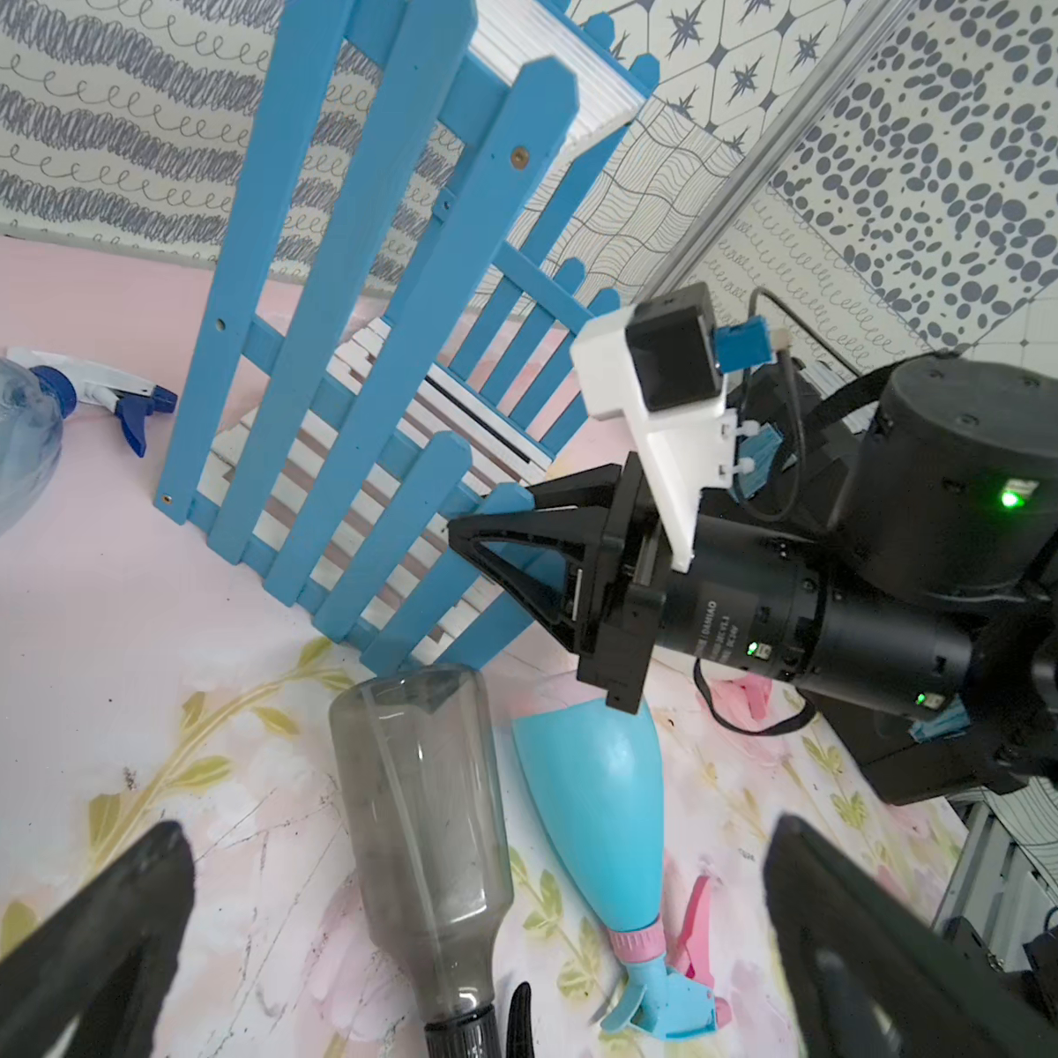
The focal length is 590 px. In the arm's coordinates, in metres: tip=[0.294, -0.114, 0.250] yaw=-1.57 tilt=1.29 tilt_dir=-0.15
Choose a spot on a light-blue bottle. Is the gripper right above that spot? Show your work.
Light-blue bottle: at (586, 747)
Going straight down, the gripper lands at: (215, 1031)
Offset right in the picture ~ 0.156 m
Offset up in the picture ~ 0.118 m
Picture right, in the arm's axes = (cos(yaw), sin(yaw)) = (cos(-1.57), sin(-1.57)) = (0.001, -1.000)
Picture up, in the arm's axes = (-sin(yaw), cos(yaw)) = (1.000, 0.001)
Move = offset right * picture right + offset up * picture up = 0.156 * (0.001, -1.000) + 0.118 * (1.000, 0.001) = (0.118, -0.156) m
New position = tip + move = (0.294, -0.114) + (0.118, -0.156) = (0.412, -0.270) m
Distance to move = sqrt(0.118**2 + (-0.156)**2) = 0.196 m
Lined up (within 0.02 m)? 0.196 >= 0.02, so no
